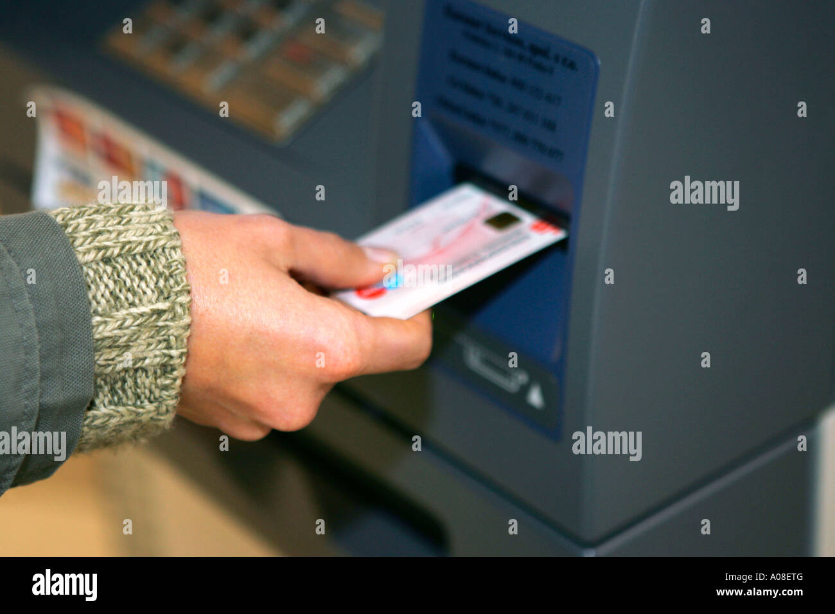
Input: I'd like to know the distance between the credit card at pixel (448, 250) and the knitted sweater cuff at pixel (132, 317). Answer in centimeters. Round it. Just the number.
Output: 11
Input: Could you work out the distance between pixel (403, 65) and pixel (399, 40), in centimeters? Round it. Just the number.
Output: 1
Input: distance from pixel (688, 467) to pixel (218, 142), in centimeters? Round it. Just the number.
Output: 26
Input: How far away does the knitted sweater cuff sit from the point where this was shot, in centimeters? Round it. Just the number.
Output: 47
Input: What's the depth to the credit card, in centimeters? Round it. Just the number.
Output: 51
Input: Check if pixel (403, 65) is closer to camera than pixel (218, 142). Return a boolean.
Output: true
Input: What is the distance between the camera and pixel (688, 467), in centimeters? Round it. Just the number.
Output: 53
